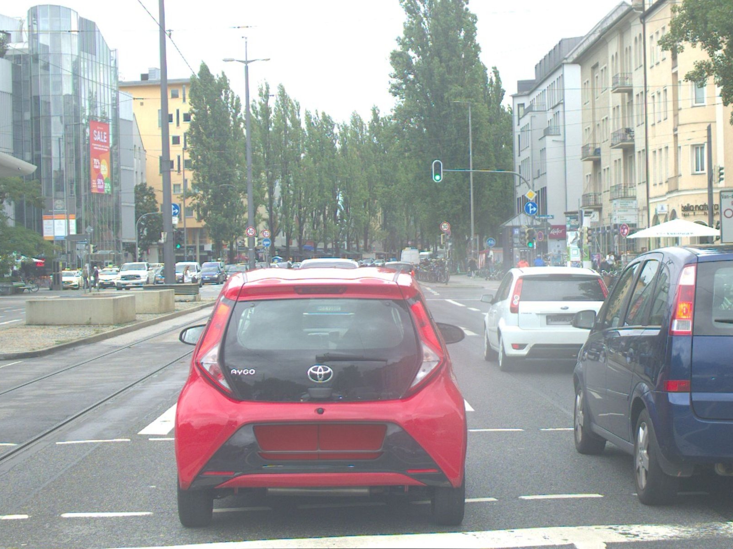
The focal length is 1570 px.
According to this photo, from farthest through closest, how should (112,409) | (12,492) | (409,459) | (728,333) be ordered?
(112,409) → (12,492) → (728,333) → (409,459)

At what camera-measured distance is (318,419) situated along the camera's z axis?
320 inches

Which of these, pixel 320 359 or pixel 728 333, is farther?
pixel 728 333

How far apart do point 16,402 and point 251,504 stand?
908 centimetres

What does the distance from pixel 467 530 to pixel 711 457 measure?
1.50m

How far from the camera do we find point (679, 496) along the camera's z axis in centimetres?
902

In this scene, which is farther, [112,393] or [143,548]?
[112,393]

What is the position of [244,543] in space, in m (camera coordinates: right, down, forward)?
(-0.65, 1.42, 8.33)

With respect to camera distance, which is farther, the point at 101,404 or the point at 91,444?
the point at 101,404

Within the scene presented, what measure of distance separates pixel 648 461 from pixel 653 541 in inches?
57.4

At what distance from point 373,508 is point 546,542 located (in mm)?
945

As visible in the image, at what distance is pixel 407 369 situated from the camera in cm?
828

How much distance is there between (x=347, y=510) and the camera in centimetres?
846

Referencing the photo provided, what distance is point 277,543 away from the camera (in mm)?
8279

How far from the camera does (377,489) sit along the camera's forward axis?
8.10 m

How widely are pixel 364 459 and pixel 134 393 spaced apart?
408 inches

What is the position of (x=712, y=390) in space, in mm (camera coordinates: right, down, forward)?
(1954, 649, 8874)

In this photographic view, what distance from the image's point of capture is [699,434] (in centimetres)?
881

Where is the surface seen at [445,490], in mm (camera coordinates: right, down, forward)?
(406, 1108, 8106)

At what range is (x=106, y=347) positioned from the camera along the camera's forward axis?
27782mm

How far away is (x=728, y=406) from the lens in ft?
28.8

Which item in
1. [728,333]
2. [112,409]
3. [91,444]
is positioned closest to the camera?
[728,333]

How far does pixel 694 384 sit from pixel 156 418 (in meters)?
7.34
